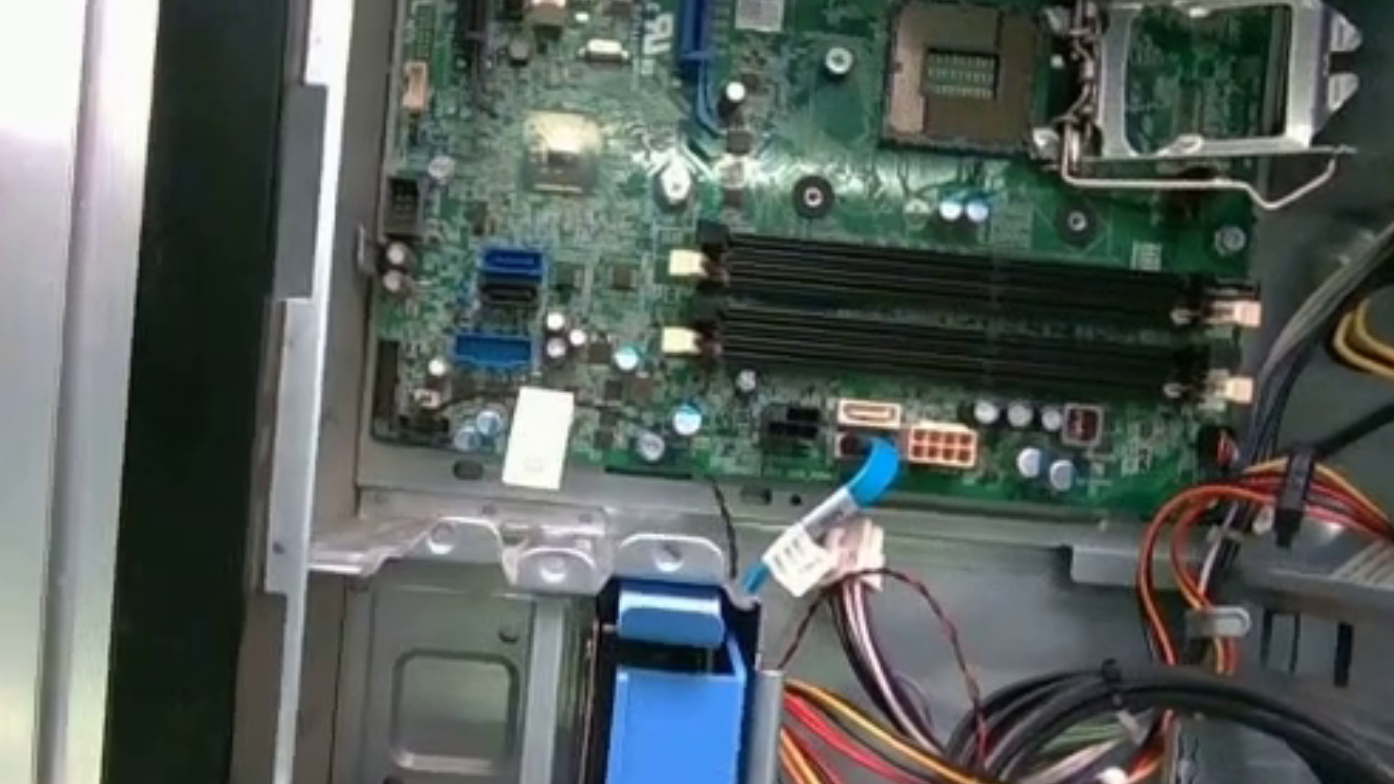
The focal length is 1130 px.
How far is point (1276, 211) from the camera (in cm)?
32.5
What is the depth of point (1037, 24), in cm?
31.3
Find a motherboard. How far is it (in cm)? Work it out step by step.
Pixel: (790, 157)
Opposite edges: (393, 111), (1260, 160)
Size in the image = sqrt((1260 - 393)^2 + (160 - 111)^2) = 868 px
Actual size ≈ 23.9 cm
Distance = focal length * actual size / size in the image = 1130 * 23.9 / 868 = 31.1 cm
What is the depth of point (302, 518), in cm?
17.0
